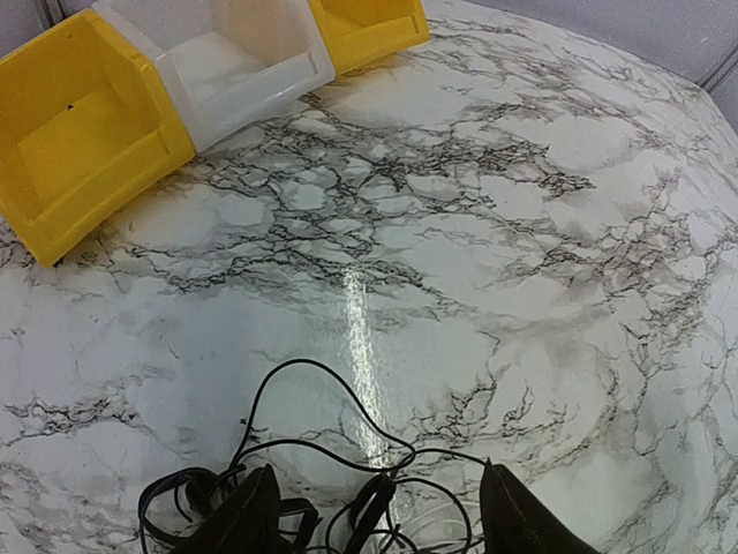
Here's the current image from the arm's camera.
Break down the path from the hand to the yellow bin at (93, 132) into its three gripper-frame parts. Give it in millimetres. Answer in a sentence. Using the gripper's own axes, the move from the fingertips to the yellow bin at (93, 132) is 229 millimetres to the left, 99 millimetres up and 207 millimetres forward.
How far are the gripper fingertips from the white bin at (234, 60)? Give it in millimetres. Answer in a sentence. Measured from the fingertips, the white bin at (234, 60) is 347 millimetres away.
